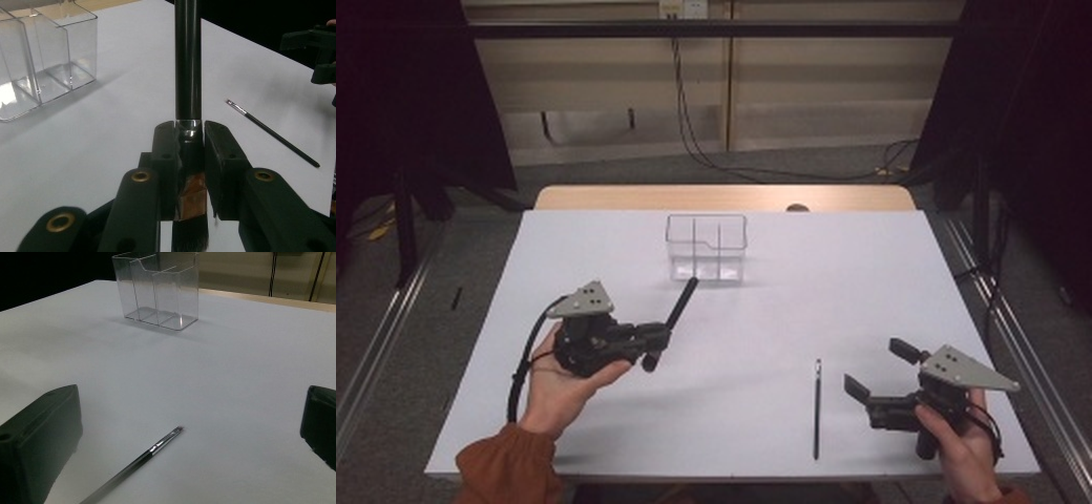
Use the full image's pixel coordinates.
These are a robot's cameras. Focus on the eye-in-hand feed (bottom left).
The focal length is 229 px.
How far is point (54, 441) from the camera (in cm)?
6.9
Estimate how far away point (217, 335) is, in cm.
33.1
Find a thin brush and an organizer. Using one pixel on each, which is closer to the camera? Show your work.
Thin brush: pixel (131, 468), depth: about 17.1 cm
Organizer: pixel (160, 292), depth: about 33.0 cm
Compare the depths: 17.1 < 33.0
Closer: thin brush
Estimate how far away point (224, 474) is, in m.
0.161
